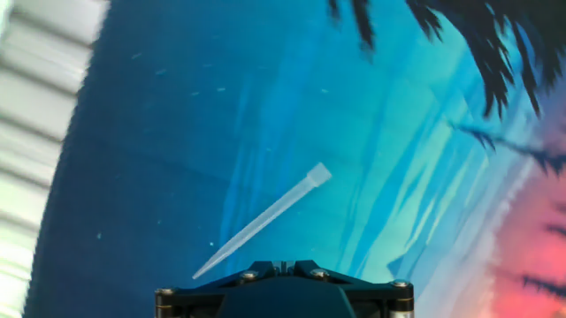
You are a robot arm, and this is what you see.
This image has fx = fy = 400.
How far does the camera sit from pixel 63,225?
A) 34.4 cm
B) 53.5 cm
A) 34.4 cm
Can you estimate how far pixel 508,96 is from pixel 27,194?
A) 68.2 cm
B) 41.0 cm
B) 41.0 cm
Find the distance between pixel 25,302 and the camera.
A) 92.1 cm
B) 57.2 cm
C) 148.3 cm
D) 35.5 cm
D) 35.5 cm
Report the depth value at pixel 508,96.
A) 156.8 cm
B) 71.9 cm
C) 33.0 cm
C) 33.0 cm
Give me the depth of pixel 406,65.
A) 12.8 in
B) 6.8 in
A) 12.8 in
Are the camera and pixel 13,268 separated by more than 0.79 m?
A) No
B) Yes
A) No
